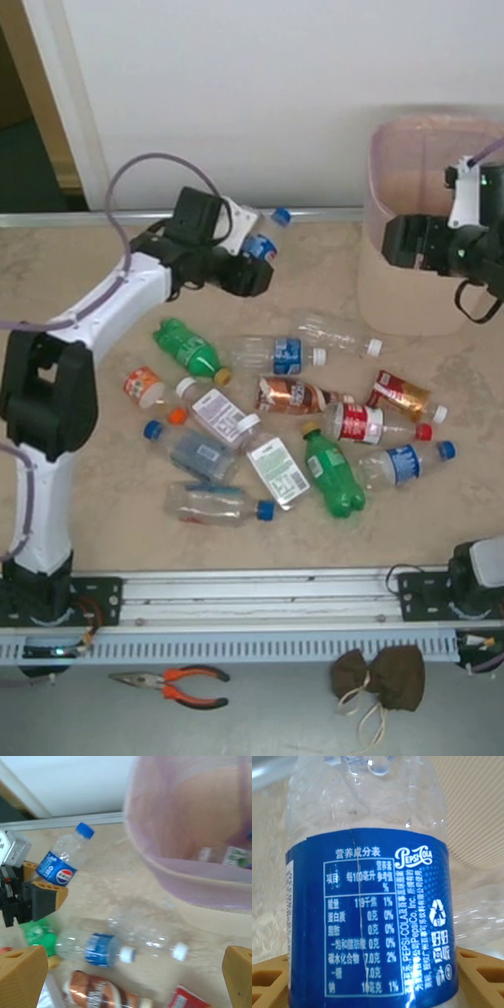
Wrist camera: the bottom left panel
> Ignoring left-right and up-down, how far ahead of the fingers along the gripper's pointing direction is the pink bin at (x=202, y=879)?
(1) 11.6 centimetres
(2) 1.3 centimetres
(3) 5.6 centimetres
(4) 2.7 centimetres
(3) 5.6 centimetres
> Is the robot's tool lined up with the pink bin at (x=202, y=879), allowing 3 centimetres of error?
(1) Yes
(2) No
(2) No
